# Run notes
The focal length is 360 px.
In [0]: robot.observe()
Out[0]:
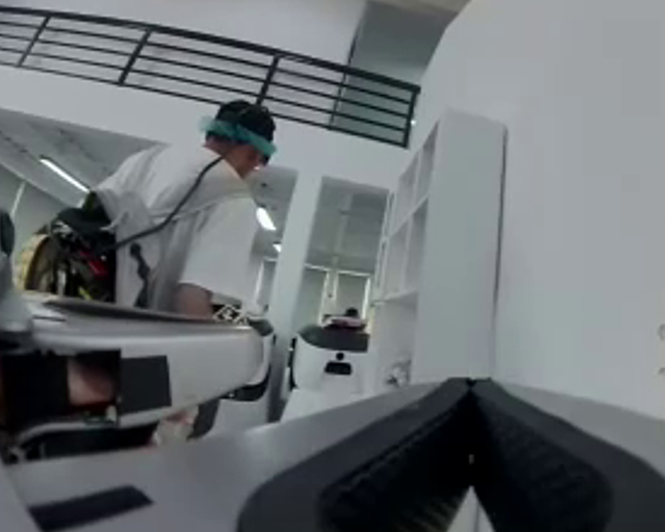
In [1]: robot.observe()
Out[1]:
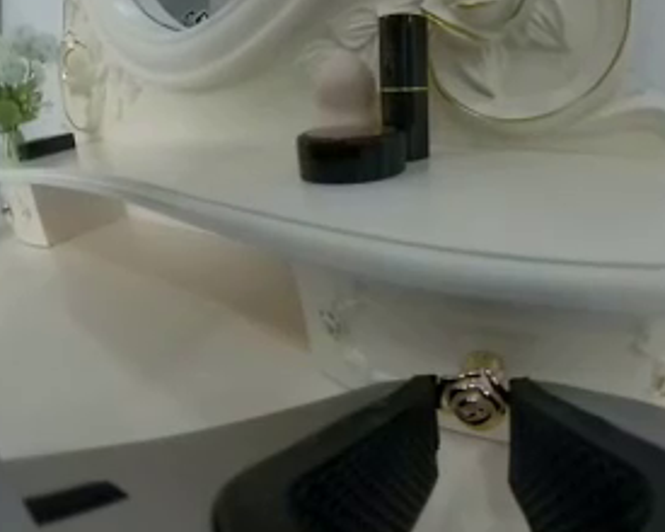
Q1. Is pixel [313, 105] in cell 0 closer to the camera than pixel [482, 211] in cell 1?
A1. nope

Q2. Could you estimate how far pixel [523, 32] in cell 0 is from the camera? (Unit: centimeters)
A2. 105.0 cm

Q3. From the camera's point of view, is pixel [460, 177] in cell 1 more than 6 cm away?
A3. yep

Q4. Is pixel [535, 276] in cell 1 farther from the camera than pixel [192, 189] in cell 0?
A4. nope

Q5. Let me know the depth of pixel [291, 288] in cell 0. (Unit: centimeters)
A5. 325.0 cm

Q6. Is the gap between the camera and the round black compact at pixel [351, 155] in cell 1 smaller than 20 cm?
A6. yep

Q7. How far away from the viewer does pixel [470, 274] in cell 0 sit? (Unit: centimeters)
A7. 105.9 cm

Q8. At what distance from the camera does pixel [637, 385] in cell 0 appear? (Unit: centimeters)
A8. 42.0 cm

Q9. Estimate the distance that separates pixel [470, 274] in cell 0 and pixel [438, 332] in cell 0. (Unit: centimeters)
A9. 20.4 cm

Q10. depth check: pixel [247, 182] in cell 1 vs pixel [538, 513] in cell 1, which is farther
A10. pixel [247, 182] in cell 1

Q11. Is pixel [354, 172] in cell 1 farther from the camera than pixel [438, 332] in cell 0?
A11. nope

